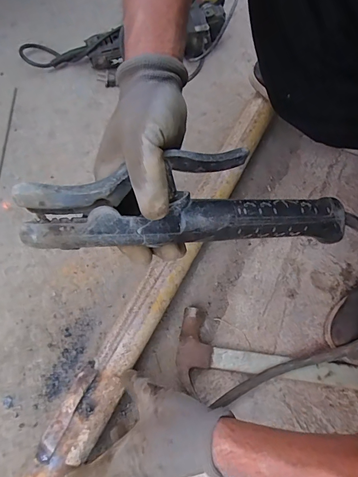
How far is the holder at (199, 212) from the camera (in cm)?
29.3
